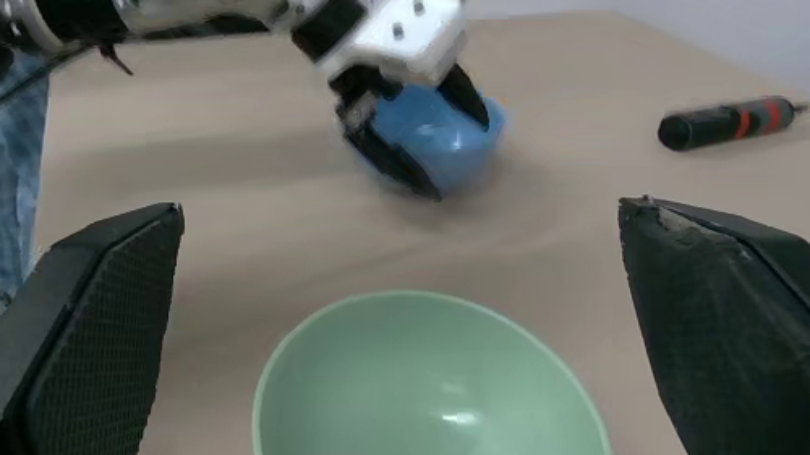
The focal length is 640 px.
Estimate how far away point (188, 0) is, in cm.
33.1
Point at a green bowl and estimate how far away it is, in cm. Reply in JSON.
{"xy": [412, 415], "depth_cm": 30.1}
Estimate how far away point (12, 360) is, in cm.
6.1
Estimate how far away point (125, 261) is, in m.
0.079
